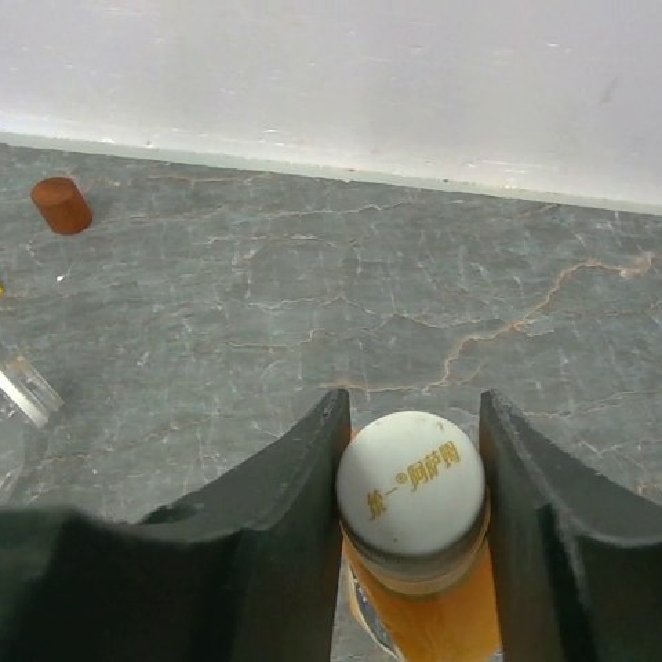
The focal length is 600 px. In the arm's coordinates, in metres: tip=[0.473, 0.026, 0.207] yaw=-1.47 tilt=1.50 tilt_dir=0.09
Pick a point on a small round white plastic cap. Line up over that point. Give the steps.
Small round white plastic cap: pixel (410, 476)
Going straight down, the gripper lands at: (393, 580)
Offset right in the picture ≈ -0.002 m
Offset up in the picture ≈ -0.029 m (as if seen from straight overhead; perspective puts the point's pixel above the landing spot)
Picture right, in the arm's axes = (cos(yaw), sin(yaw)) = (cos(-1.47), sin(-1.47)) = (0.101, -0.995)
Picture up, in the arm's axes = (-sin(yaw), cos(yaw)) = (0.995, 0.101)
Move = offset right × picture right + offset up × picture up = -0.002 × (0.101, -0.995) + (-0.029) × (0.995, 0.101) = (-0.029, -0.001) m
New position = tip + move = (0.473, 0.026) + (-0.029, -0.001) = (0.444, 0.025) m
Distance to move = √((-0.029)² + (-0.001)²) = 0.029 m
Lined up before moving (within 0.02 m)? 0.029 ≥ 0.02, so no
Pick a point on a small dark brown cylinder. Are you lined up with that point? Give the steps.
Small dark brown cylinder: pixel (57, 196)
Going straight down, the gripper lands at: (393, 580)
Offset right in the picture ≈ -0.235 m
Offset up in the picture ≈ 0.237 m
Picture right, in the arm's axes = (cos(yaw), sin(yaw)) = (cos(-1.47), sin(-1.47)) = (0.101, -0.995)
Picture up, in the arm's axes = (-sin(yaw), cos(yaw)) = (0.995, 0.101)
Move = offset right × picture right + offset up × picture up = -0.235 × (0.101, -0.995) + 0.237 × (0.995, 0.101) = (0.212, 0.258) m
New position = tip + move = (0.473, 0.026) + (0.212, 0.258) = (0.685, 0.284) m
Distance to move = √(0.212² + 0.258²) = 0.334 m
Lined up (within 0.02 m)? 0.334 ≥ 0.02, so no
